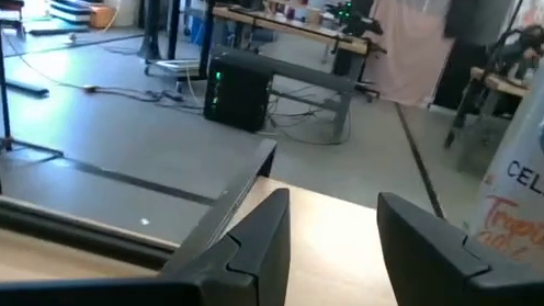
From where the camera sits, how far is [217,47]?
292.8cm

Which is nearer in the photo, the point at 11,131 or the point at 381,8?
the point at 11,131

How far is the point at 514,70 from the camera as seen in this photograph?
3065mm

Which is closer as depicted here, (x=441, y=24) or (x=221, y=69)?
(x=221, y=69)

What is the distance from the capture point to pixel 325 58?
3.76 m

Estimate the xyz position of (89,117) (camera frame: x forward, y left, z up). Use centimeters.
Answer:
(261.8, 126.6, 24.8)

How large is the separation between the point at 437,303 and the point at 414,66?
4.69 metres

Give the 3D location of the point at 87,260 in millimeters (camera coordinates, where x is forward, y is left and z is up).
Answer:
(379, 184, -107)

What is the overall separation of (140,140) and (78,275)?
2.21 metres

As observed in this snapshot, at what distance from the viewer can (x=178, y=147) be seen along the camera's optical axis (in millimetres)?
2472

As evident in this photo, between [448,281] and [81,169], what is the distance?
2.25 m

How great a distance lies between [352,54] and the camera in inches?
120.94

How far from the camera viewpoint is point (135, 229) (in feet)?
5.55

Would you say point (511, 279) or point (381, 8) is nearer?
point (511, 279)

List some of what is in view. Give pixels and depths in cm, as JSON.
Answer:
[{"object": "draped pink cloth", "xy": [434, 21], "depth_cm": 397.2}]

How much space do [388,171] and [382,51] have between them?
1812 millimetres

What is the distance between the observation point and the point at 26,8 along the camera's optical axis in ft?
13.75

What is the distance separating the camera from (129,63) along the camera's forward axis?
388.1 centimetres
